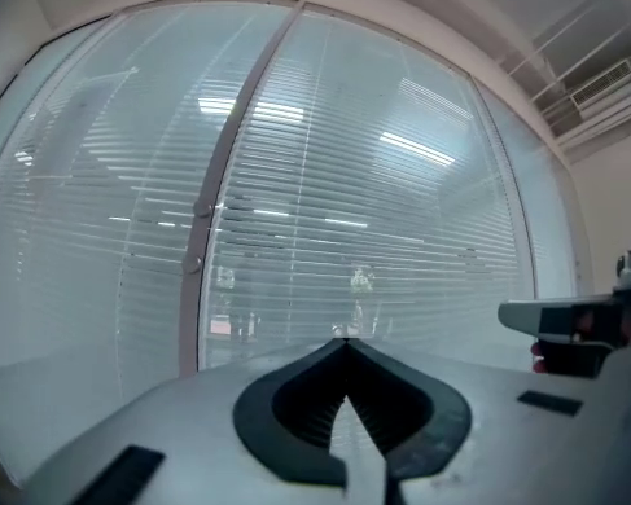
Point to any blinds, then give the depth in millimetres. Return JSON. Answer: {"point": [353, 219], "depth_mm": 418}
